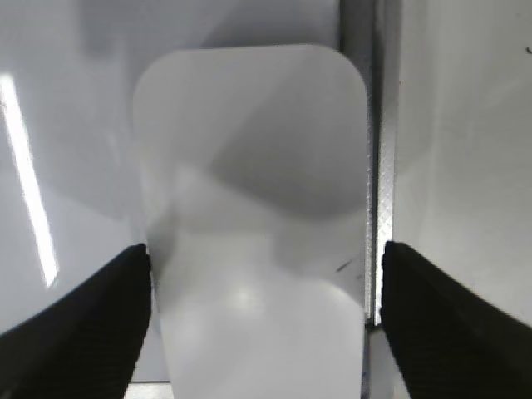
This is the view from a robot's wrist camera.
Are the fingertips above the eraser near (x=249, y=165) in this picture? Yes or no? No.
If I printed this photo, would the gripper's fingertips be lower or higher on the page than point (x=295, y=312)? Higher.
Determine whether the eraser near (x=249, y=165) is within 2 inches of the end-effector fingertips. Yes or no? Yes.
